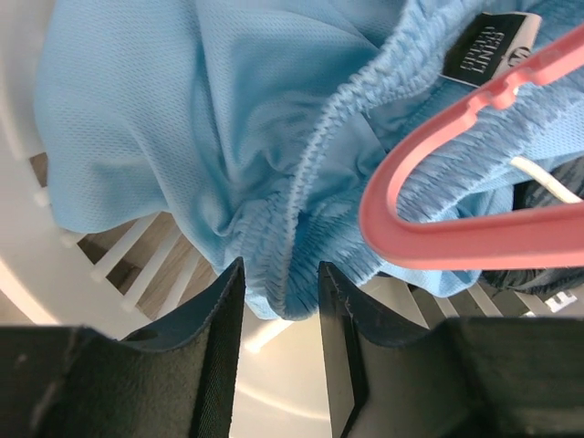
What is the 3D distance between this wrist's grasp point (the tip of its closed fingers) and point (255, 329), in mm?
102

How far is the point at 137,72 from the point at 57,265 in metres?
0.094

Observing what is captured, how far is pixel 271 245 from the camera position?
6.12 inches

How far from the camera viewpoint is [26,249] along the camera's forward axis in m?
0.149

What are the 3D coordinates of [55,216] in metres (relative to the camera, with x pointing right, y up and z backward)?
(-0.109, 0.002, -0.163)

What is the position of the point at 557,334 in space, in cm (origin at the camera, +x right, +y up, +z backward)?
(2.6, -1.1, -3.4)

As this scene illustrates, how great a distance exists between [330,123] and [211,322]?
8.0cm

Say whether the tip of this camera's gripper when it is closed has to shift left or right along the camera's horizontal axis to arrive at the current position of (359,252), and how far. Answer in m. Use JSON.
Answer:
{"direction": "right", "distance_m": 0.032}

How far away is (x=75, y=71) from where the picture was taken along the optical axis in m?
0.129

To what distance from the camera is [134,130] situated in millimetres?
135

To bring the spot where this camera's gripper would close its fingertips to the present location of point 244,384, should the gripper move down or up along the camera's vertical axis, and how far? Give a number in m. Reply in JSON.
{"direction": "down", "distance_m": 0.080}

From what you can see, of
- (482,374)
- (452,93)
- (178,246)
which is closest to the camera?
(482,374)

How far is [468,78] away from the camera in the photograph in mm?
145

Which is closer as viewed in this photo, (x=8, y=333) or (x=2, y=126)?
(x=8, y=333)

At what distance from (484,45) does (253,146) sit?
103 mm

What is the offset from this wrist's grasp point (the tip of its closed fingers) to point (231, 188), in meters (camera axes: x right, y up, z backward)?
(-0.025, 0.033, -0.018)

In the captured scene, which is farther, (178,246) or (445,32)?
(178,246)

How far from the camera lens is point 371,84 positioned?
0.428 feet

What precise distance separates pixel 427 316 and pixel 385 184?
16.2 centimetres

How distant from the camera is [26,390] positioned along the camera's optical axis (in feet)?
0.099

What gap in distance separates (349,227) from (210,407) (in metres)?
0.102

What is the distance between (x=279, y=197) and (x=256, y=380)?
0.421 ft

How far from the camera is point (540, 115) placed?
133 millimetres

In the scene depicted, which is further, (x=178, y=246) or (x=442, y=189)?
(x=178, y=246)

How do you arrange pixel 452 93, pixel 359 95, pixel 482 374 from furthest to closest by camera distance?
pixel 452 93 > pixel 359 95 > pixel 482 374

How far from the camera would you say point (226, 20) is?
12.8 cm

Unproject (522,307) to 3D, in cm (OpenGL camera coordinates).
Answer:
(13.6, -5.1, -21.0)
